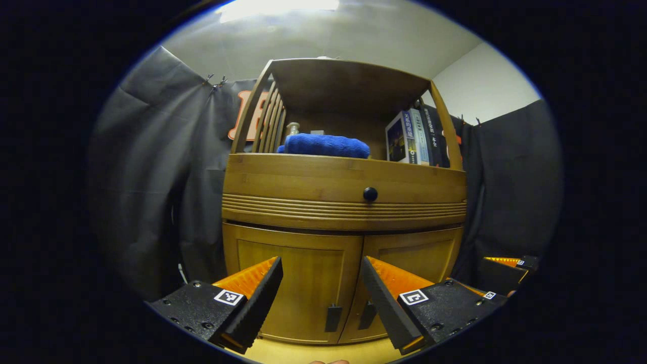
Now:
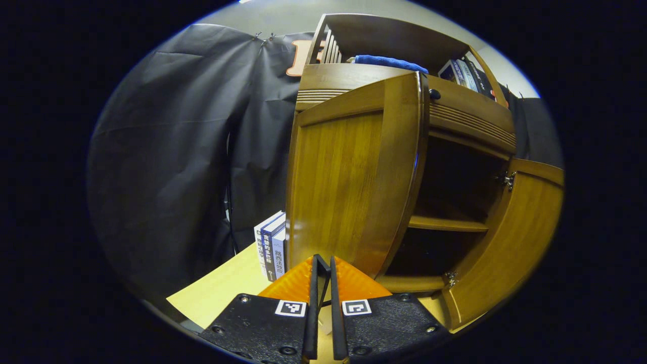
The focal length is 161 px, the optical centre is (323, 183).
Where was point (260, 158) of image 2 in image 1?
[204, 234]
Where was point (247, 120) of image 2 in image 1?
[189, 191]
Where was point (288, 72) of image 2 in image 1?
[230, 134]
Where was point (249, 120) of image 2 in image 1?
[191, 190]
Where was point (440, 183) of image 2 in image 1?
hidden
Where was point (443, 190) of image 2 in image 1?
hidden
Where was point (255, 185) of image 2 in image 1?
[204, 258]
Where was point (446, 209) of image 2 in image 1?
hidden
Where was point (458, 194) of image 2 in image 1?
hidden
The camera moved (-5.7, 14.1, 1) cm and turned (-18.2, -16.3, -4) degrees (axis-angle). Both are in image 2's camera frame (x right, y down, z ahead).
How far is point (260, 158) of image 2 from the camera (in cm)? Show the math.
Same point in image 1: (204, 234)
Lens distortion: too large to triangulate
Depth ≈ 68.3 cm
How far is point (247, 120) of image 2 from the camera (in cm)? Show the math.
Same point in image 1: (189, 191)
Lens distortion: too large to triangulate
Depth ≈ 62.1 cm
